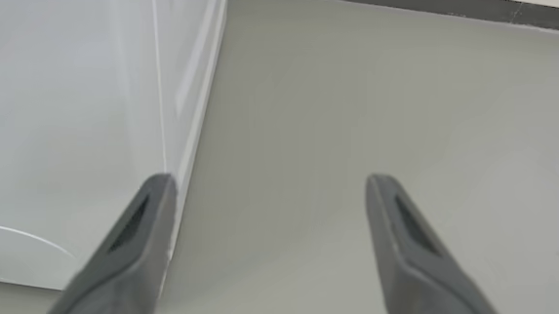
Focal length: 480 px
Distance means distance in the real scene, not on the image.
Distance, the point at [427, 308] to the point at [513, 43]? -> 876 millimetres
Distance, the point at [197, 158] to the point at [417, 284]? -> 531 millimetres
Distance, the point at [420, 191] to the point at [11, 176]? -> 459 millimetres
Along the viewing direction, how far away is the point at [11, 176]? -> 291 millimetres
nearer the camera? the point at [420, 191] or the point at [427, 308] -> The point at [427, 308]
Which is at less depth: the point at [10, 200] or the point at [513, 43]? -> The point at [10, 200]
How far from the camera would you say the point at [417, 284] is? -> 85 millimetres
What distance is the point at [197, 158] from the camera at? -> 600 millimetres
